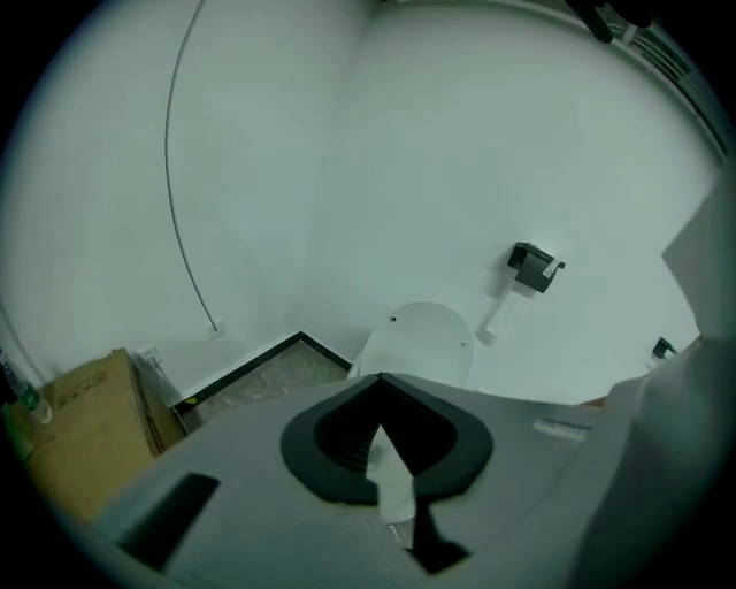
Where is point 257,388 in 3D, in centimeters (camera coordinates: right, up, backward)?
(-67.1, -55.9, -83.9)

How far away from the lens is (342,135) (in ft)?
2.30

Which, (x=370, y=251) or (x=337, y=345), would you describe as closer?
(x=370, y=251)

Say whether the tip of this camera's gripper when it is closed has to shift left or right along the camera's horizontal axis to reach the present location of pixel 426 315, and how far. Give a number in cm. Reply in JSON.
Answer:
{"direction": "right", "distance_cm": 16.2}

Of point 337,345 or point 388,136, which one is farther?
point 337,345

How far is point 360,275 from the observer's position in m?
0.90

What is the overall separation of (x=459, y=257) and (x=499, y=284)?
20.1 cm

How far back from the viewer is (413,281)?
2.545 feet

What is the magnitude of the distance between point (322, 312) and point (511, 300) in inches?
40.13

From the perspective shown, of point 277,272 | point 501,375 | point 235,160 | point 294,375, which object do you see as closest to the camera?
point 235,160

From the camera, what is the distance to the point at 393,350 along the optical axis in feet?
1.84

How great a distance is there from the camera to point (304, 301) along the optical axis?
1.17 metres

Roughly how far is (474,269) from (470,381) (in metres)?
0.57

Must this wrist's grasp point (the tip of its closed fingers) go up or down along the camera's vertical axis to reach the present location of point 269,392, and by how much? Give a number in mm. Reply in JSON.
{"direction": "down", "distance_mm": 527}

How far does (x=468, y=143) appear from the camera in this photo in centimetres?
49.5

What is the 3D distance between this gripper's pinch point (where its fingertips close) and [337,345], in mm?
1099

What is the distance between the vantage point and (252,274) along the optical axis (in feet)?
2.48

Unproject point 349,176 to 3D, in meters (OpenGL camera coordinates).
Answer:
(-0.110, 0.577, -0.760)

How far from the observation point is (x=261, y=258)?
0.77 meters

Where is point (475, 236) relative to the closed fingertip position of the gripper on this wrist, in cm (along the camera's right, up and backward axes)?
(40.0, 27.7, -49.5)

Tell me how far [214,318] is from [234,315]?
0.339ft

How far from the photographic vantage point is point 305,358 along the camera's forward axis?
1.15 metres

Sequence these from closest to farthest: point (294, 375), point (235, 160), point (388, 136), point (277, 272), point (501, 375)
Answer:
1. point (235, 160)
2. point (388, 136)
3. point (501, 375)
4. point (277, 272)
5. point (294, 375)

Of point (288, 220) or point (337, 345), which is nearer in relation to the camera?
point (288, 220)

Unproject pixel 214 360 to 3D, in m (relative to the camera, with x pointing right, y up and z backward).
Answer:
(-0.812, -0.350, -0.687)

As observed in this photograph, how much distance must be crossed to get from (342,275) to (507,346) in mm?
897

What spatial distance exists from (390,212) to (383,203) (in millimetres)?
55
